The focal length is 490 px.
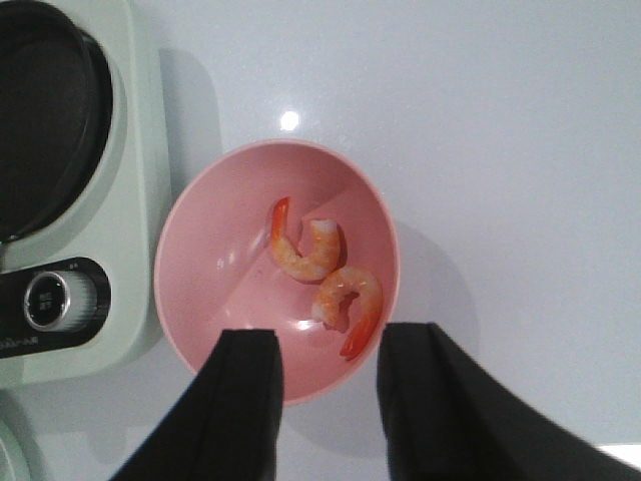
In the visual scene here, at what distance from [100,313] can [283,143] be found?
137mm

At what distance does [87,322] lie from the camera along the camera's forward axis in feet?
0.895

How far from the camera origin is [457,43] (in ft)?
0.973

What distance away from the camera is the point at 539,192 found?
0.876ft

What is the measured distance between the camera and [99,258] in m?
0.281

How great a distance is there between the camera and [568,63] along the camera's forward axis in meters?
0.274

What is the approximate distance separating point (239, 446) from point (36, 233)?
27.2 cm

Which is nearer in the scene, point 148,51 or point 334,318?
point 334,318

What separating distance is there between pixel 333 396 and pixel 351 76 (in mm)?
195

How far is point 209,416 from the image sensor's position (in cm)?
8.4

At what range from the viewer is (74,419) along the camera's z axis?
0.339 m

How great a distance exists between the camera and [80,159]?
281 millimetres

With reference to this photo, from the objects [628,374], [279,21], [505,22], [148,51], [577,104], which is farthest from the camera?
[279,21]

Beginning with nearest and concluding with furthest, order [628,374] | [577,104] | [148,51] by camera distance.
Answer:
[628,374]
[577,104]
[148,51]

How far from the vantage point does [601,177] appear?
0.259 m

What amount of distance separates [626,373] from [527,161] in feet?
0.381

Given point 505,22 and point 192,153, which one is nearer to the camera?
point 505,22

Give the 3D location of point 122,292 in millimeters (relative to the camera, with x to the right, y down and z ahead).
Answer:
(-107, 35, 272)

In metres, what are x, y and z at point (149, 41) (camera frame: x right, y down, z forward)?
(-0.108, -0.121, 0.321)

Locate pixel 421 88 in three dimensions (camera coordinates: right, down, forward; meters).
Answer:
(0.062, -0.084, 0.298)

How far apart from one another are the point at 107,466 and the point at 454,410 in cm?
31.8

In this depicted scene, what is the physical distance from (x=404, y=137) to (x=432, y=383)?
226 millimetres

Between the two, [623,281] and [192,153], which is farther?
[192,153]
